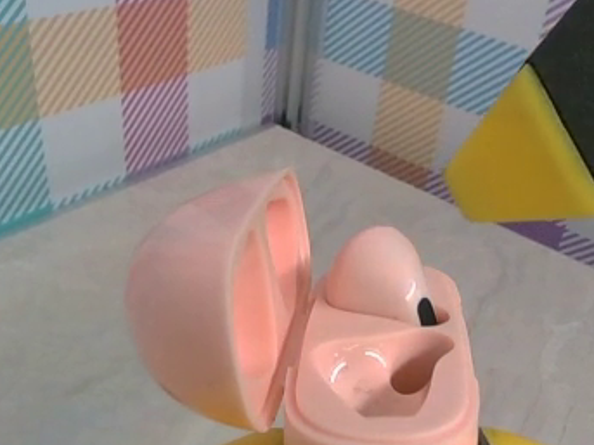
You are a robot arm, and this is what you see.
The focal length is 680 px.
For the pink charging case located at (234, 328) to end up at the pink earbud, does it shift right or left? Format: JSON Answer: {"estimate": "right"}
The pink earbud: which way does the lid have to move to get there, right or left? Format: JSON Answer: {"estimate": "right"}
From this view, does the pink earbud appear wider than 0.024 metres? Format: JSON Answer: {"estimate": false}
